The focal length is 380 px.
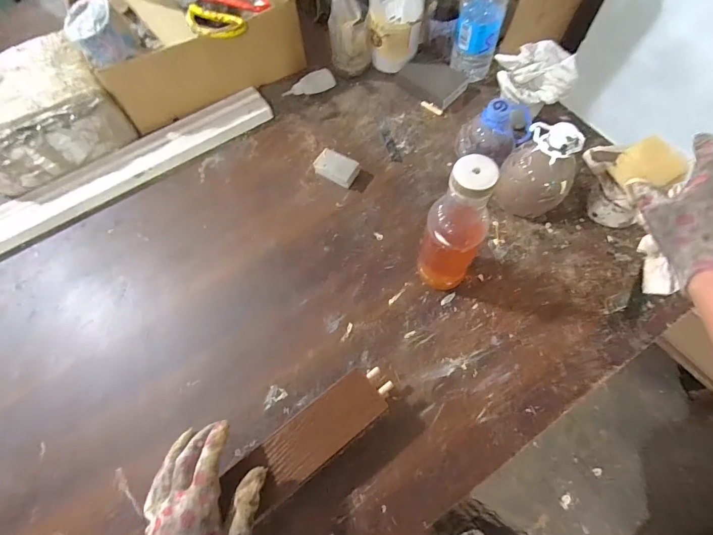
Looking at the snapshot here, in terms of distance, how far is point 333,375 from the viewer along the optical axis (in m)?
0.468

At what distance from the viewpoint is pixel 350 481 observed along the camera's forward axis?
0.418 metres

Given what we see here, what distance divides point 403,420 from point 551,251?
29.7 cm

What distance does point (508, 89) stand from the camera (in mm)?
547

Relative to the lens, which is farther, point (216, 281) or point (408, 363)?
point (216, 281)

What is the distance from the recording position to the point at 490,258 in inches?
20.31

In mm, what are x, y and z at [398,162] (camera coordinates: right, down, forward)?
(64, -161, 585)

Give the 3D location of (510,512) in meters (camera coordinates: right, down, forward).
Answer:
(0.425, 0.675, 1.055)

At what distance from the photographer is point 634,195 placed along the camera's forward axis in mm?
416

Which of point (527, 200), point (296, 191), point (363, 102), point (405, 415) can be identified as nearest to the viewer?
point (405, 415)

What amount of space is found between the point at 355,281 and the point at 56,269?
420 millimetres

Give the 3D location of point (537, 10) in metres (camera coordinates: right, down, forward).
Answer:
(0.395, -0.561, 0.837)

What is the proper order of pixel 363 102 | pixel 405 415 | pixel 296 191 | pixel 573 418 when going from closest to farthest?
pixel 405 415 → pixel 296 191 → pixel 363 102 → pixel 573 418

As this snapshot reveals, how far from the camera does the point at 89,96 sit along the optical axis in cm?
53.5

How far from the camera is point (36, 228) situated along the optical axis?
1.791 feet

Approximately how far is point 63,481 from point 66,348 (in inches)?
6.33

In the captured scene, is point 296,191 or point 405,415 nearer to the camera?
point 405,415

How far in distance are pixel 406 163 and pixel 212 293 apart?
34.0 cm

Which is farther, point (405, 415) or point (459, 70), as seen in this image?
point (459, 70)

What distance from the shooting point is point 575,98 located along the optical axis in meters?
0.997

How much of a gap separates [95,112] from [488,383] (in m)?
0.638

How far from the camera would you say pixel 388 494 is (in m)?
0.416

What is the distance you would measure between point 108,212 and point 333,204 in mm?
329
